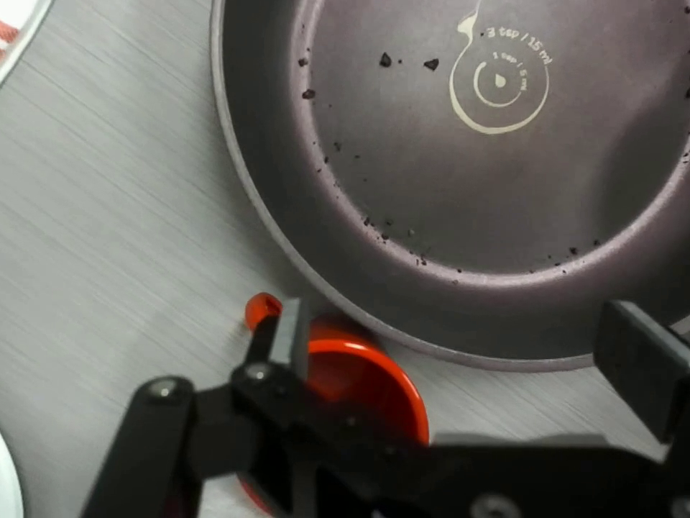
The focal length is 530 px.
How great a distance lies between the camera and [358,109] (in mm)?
298

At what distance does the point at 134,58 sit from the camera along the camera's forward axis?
0.974 ft

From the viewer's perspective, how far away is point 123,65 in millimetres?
297

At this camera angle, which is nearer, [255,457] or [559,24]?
[255,457]

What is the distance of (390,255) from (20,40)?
23.6 centimetres

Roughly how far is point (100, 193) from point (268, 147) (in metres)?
0.107

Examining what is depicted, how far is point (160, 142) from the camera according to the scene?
30.0 centimetres

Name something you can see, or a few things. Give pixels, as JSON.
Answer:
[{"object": "mug", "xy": [386, 381]}]

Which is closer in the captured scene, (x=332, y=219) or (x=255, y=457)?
(x=255, y=457)

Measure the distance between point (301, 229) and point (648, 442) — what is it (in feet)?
0.814

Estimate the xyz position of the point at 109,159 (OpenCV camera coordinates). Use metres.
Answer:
(-0.133, -0.056, 0.301)

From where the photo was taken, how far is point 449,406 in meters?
0.318

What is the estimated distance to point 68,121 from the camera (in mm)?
300

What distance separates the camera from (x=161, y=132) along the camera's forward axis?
0.300m

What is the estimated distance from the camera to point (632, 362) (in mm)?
140

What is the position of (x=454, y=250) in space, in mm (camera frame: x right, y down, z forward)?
(64, -5, 308)

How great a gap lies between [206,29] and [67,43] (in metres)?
0.077

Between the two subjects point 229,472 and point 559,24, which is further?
point 559,24
